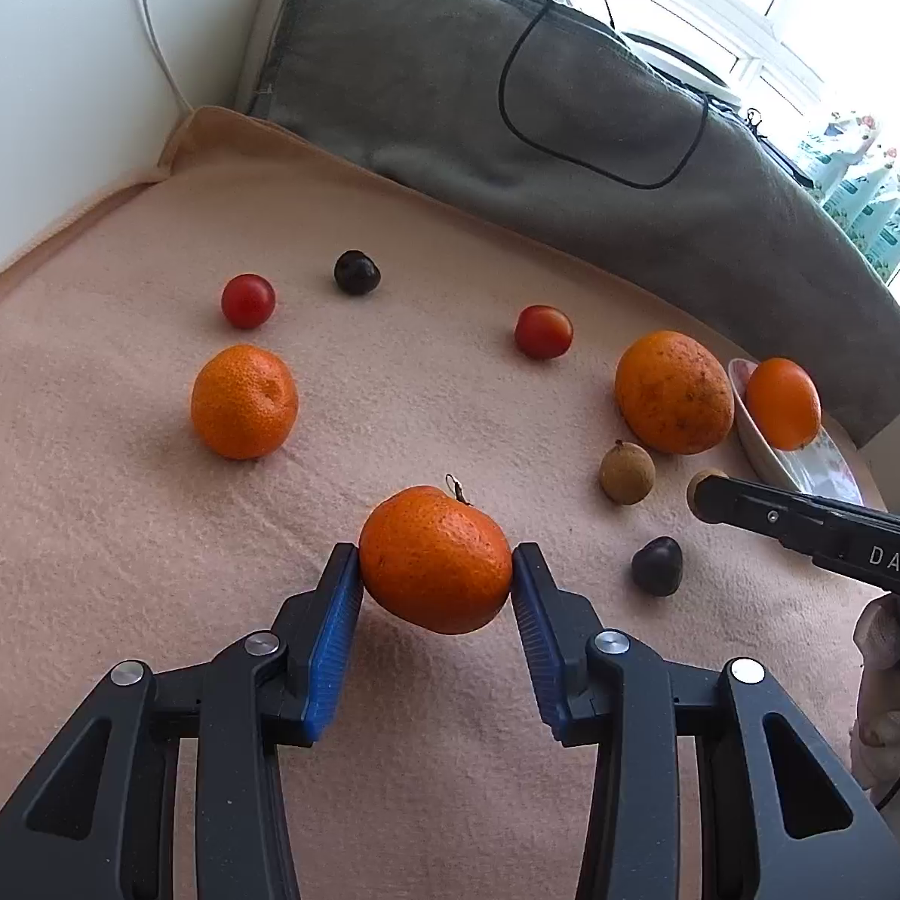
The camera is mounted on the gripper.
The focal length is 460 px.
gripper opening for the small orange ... 39 mm
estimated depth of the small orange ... 99 mm
